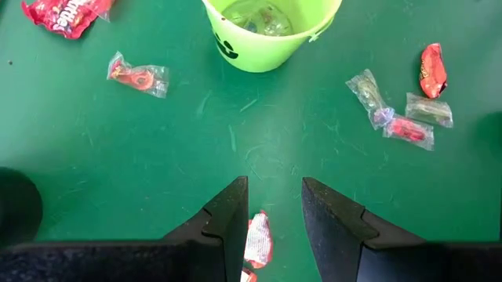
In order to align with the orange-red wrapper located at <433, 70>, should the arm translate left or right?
Right
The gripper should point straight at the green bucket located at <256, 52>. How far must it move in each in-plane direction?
Left: 0.3 in, up: 2.2 in
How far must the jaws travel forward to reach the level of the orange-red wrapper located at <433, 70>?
10.9 in
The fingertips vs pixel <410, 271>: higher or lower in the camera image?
Higher
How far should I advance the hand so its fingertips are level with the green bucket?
7.0 in
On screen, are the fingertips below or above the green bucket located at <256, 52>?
Below
